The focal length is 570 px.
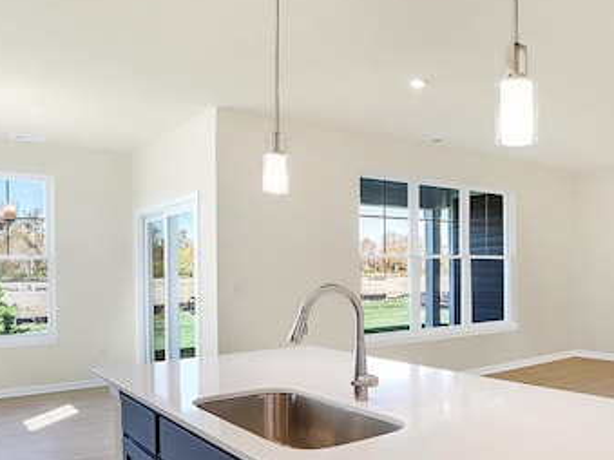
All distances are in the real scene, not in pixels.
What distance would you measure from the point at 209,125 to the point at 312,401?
3.46 metres

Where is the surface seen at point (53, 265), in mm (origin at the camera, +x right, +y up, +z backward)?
(-2624, -406, -6479)

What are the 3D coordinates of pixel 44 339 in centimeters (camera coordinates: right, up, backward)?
(-270, -118, -636)

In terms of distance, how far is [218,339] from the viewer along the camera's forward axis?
469 cm

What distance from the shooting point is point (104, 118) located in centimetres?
538

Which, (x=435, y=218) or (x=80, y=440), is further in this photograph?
(x=435, y=218)

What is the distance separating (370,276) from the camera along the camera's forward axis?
5.77m

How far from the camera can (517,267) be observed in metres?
6.75

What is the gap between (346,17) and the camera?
314 cm

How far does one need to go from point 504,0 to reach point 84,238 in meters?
5.22

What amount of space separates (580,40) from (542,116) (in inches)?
66.8

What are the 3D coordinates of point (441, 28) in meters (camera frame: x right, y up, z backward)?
(0.76, 1.11, -3.19)

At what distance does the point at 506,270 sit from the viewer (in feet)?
22.2

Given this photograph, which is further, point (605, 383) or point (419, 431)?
point (605, 383)

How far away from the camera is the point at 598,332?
23.6ft

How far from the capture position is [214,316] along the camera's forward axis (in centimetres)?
473

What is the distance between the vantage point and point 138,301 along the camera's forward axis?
21.7 ft

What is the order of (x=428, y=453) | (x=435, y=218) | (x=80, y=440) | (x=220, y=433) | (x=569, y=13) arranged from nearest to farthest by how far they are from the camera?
(x=428, y=453), (x=220, y=433), (x=569, y=13), (x=80, y=440), (x=435, y=218)

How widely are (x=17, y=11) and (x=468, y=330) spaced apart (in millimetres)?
4995

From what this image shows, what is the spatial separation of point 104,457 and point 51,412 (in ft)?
5.46

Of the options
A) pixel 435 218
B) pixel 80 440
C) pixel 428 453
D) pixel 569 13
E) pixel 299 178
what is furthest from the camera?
pixel 435 218

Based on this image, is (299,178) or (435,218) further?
(435,218)

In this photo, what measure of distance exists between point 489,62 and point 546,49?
0.37m
